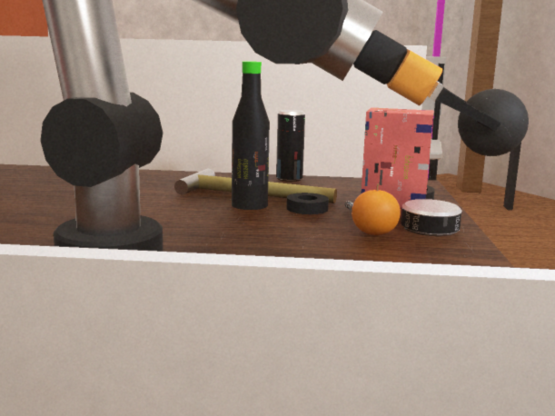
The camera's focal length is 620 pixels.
**Would the hammer at (224, 185) be more than 2m from the camera in this shot? Reply YES or NO.**
NO

**What's the depth of point (54, 74) in this frame in metres? Roughly is fine.**
~1.58m

**depth check: the ball at (501, 112) vs the can at (290, 145), which is farther**
the can

**Point (292, 188) — depth in metres? Roughly is fine.**
~1.05m

**From where this photo was taken, how far away is point (144, 193) in metres? Roughly is fine.**
~1.08m

**the depth at point (252, 86) in metres? Roughly is fine.**
~0.96m

**Estimate, in the real 3D scene, the distance from the hammer at (224, 185) to the ball at (501, 112). Answer in metres. Roughly is fine.**
~0.59m

